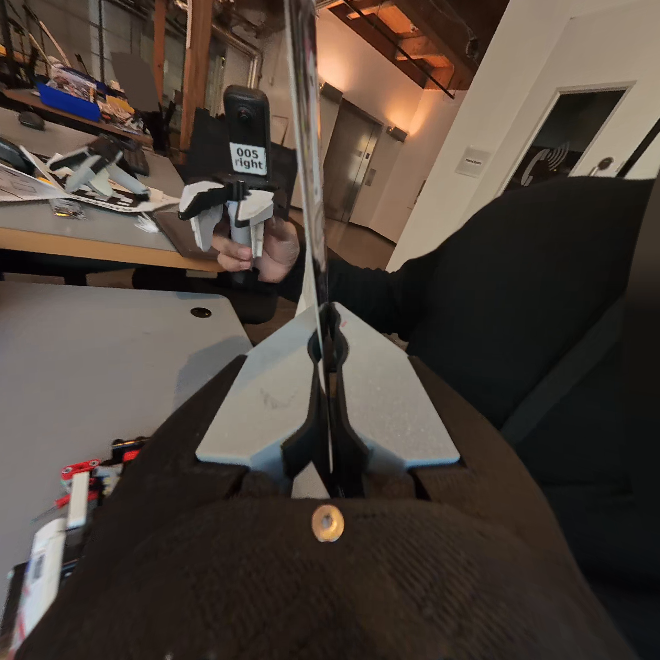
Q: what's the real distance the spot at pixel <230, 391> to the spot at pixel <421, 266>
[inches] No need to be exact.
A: 17 in
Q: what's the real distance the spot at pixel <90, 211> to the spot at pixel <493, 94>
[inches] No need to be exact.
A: 122 in
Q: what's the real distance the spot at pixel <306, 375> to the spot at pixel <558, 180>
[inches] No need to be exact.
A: 15 in
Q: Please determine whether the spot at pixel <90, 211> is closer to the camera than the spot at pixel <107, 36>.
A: yes
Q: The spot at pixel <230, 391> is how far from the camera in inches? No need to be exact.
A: 3 in
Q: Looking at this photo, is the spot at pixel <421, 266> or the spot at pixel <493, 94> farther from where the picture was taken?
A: the spot at pixel <493, 94>
